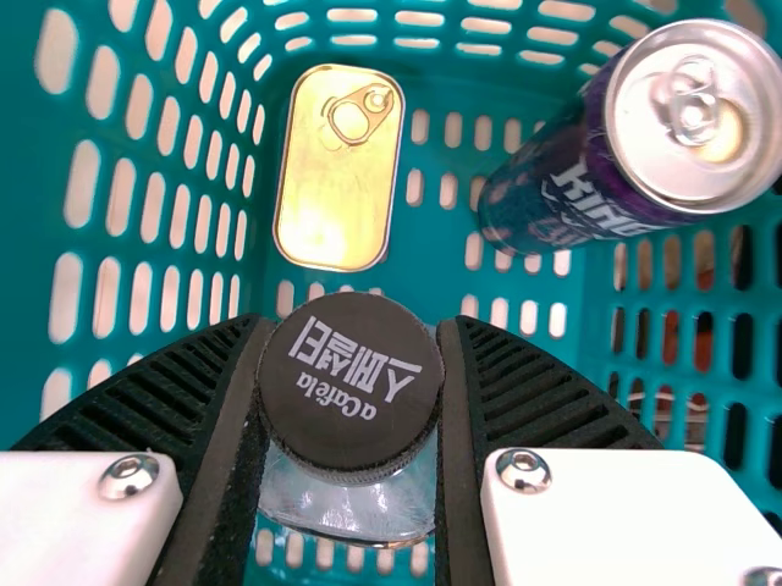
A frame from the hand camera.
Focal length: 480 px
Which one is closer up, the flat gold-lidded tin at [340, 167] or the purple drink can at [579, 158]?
The purple drink can

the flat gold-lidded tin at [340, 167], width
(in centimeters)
5.6 centimeters

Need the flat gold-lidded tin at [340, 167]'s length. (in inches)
4.0 inches

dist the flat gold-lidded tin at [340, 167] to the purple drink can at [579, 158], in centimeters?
12.2 centimeters

